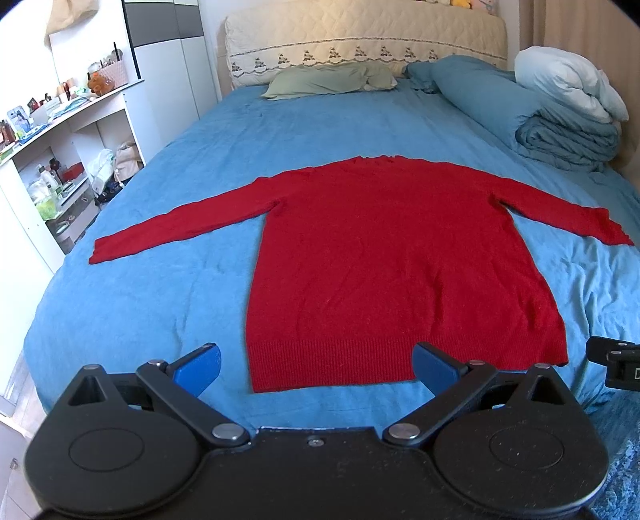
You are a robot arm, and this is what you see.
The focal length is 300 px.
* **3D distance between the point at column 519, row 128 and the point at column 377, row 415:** 82.8 cm
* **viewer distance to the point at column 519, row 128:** 61.4 cm
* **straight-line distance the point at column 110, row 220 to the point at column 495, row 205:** 83.9 cm
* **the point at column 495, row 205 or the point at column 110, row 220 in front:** The point at column 495, row 205
